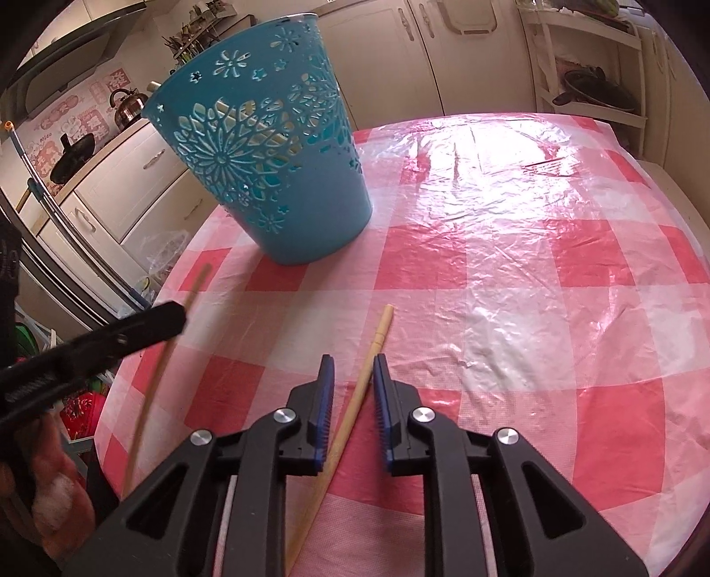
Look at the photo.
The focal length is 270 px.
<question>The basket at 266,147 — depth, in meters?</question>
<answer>Approximately 0.124 meters.</answer>
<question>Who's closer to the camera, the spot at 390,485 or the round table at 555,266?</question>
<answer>The spot at 390,485.</answer>
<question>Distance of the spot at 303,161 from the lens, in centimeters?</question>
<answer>Approximately 14.0 centimeters.</answer>
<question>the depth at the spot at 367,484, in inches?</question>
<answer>Approximately 3.8 inches.</answer>
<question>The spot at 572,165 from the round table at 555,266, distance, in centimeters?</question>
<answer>Approximately 13.1 centimeters.</answer>
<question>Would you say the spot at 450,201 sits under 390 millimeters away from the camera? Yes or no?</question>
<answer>Yes.</answer>
